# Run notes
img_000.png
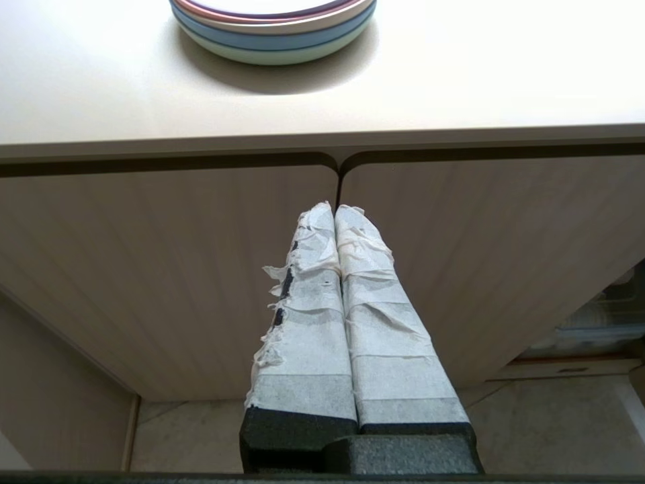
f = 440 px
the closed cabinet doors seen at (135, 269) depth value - 50 cm
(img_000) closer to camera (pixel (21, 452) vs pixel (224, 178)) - pixel (224, 178)
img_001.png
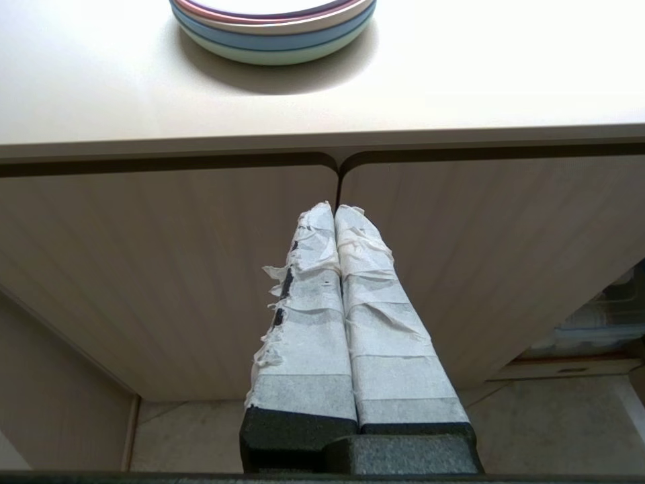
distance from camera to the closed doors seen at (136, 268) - 50 cm
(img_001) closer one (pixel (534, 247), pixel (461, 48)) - pixel (461, 48)
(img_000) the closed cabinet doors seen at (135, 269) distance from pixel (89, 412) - 52 cm
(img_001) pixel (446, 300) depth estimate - 65 cm
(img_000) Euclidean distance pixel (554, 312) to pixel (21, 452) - 86 cm
